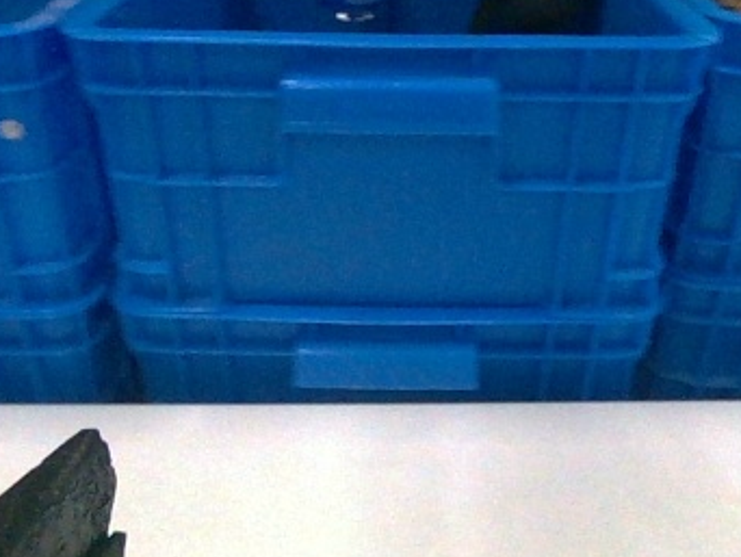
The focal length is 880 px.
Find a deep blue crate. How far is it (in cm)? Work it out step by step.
Position in the image: (425, 163)
Edge pixels: (89, 97), (685, 114)
Span in pixels = √((685 - 89)² + (114 - 97)²) = 596 px
True span ≈ 29.2 cm
Distance = focal length × true span / span in pixels = 880 × 29.2 / 596 = 43.1 cm
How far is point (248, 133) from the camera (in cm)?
43.1
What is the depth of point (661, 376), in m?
0.561
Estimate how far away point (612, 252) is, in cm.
46.9
